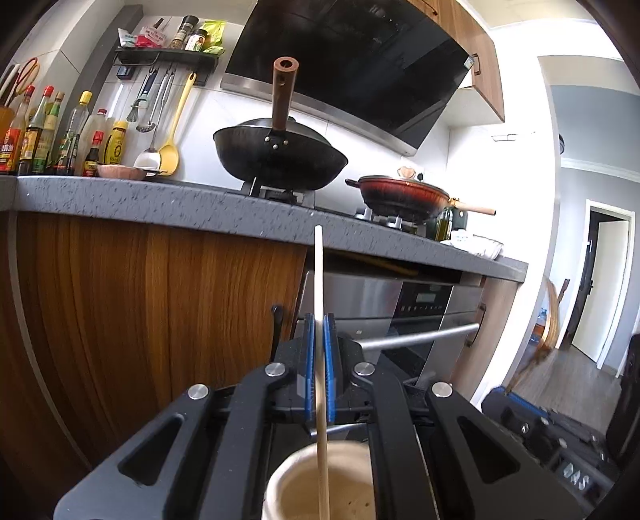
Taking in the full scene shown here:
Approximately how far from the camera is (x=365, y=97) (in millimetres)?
796

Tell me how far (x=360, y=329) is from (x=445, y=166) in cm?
124.3

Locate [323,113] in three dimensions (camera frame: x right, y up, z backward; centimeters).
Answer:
(2.7, 57.4, -82.8)

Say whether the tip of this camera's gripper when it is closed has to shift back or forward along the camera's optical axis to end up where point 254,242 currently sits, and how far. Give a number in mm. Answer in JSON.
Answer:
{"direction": "forward", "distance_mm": 177}

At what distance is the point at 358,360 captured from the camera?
0.285ft

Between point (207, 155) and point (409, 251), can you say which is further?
point (207, 155)

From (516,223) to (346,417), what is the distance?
1.22 m

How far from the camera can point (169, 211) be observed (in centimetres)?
22.9

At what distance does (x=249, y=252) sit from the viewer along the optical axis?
0.31 metres

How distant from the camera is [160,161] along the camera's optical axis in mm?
635

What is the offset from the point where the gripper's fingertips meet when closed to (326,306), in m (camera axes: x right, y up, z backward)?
(0.016, -0.033, -0.250)

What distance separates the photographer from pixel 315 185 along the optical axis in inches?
24.01

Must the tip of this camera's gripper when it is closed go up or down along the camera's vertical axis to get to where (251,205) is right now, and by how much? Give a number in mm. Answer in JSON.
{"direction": "up", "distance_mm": 100}

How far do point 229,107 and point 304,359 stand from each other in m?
0.90

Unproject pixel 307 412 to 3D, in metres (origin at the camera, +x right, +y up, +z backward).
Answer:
(-0.003, -0.047, -0.067)

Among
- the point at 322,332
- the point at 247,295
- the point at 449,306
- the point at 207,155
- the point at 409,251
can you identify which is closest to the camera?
the point at 322,332

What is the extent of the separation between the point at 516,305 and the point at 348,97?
3.702 ft

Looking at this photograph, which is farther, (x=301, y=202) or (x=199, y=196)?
(x=301, y=202)

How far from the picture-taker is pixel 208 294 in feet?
0.97

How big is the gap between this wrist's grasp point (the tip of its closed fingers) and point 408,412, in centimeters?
7.9

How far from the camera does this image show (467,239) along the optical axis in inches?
30.12

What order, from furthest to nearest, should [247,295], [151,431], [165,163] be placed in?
[165,163] → [247,295] → [151,431]

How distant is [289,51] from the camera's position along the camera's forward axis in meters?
0.61

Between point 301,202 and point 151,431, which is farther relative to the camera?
point 301,202

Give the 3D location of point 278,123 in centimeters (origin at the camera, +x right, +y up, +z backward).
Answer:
(-6.7, 24.3, -37.8)

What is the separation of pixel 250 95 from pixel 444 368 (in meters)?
1.13

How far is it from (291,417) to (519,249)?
3.930 ft
